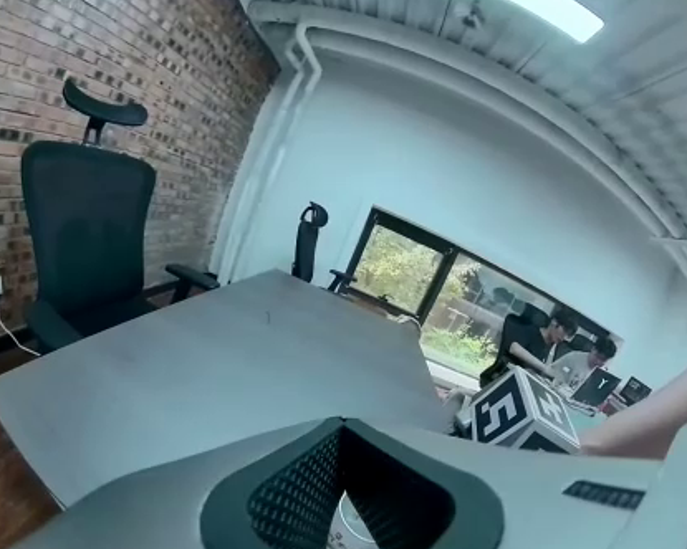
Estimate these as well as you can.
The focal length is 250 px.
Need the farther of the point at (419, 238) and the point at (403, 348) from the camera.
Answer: The point at (419, 238).
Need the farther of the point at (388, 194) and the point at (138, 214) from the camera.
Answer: The point at (388, 194).
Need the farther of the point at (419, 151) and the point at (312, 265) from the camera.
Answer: The point at (419, 151).
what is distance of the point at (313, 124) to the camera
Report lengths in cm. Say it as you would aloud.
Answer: Two hundred twenty-four centimetres.
